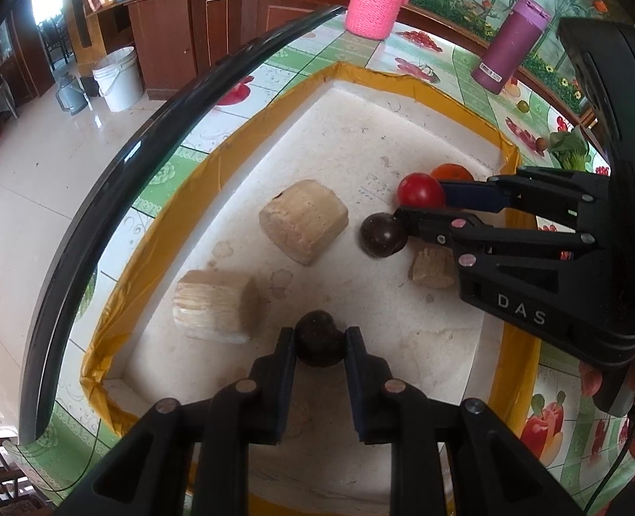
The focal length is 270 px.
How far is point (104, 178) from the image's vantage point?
146 millimetres

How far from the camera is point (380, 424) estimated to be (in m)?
0.06

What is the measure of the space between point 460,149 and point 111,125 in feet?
5.86

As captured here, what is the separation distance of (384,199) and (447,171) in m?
0.05

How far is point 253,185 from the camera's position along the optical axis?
0.16m

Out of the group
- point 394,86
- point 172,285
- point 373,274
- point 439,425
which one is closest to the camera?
point 439,425

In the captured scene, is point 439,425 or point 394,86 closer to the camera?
point 439,425

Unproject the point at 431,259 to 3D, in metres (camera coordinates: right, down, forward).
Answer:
(0.064, 0.001, 0.139)

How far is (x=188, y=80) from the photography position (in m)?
1.06

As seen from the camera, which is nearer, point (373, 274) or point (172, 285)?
point (172, 285)

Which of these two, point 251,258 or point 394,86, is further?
point 394,86

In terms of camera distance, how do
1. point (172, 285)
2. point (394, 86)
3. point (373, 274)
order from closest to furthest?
point (172, 285) → point (373, 274) → point (394, 86)

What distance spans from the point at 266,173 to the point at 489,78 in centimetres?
43.9

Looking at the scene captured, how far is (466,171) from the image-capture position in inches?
6.34

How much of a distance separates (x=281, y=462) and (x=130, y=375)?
8.8 centimetres

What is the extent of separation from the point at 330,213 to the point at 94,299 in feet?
0.48

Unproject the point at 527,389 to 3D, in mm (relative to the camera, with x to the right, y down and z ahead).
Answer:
(103, 63, 87)

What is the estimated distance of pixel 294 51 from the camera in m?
0.24

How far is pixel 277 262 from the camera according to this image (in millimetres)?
142

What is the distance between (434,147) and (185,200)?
204 millimetres

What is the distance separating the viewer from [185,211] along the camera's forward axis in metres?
0.12

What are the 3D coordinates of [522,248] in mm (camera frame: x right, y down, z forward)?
(79, -4, 80)

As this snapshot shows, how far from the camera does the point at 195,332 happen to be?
100mm
